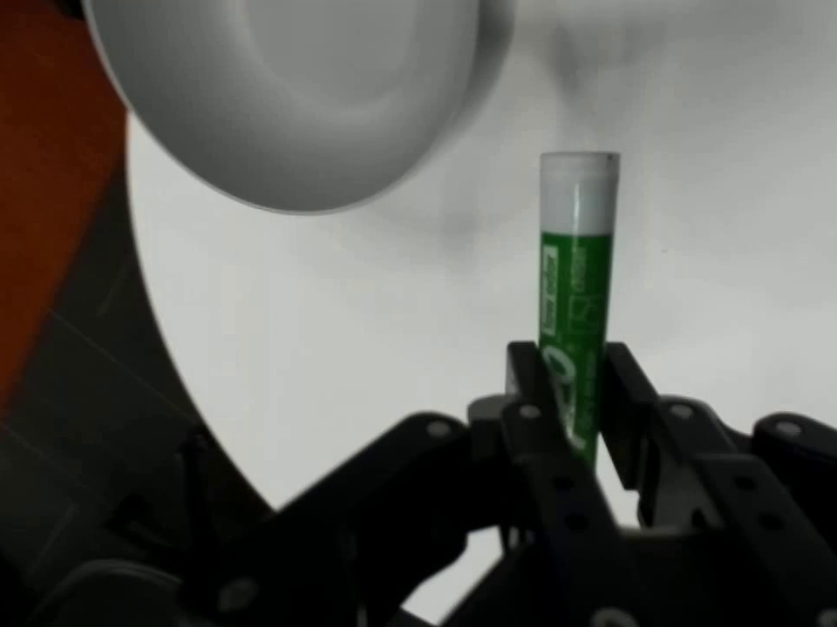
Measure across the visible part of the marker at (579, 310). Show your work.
Real size ≈ 1.6 cm
Opposite edges: (539, 310), (608, 311)
Size in the image = √((608 − 539)² + (311 − 310)²) = 69 px
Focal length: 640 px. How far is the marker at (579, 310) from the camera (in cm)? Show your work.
Distance from the camera = focal length × real size / size in the image = 640 × 1.6 / 69 = 14.8 cm
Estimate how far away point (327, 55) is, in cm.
33.7
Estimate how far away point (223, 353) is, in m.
0.451
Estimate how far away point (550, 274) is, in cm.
15.0
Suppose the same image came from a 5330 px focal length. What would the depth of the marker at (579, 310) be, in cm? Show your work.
Distance from the camera = focal length × real size / size in the image = 5330 × 1.6 / 69 = 123.6 cm
